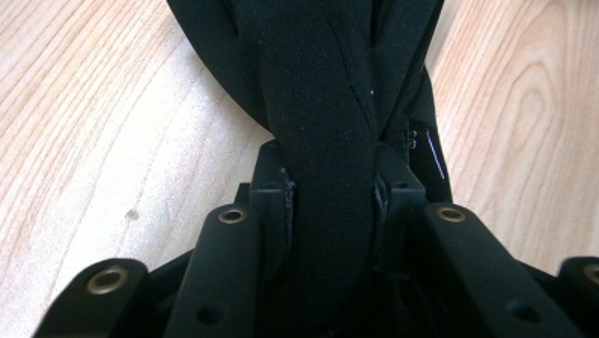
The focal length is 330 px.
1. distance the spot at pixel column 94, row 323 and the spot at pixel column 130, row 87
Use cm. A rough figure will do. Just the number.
10
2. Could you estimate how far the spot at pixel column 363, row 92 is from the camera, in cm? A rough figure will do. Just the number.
9
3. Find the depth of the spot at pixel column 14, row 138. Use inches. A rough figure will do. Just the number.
4
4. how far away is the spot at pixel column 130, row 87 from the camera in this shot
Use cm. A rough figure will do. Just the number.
12
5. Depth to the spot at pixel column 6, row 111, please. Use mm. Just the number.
117
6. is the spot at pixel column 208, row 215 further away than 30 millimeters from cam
Yes
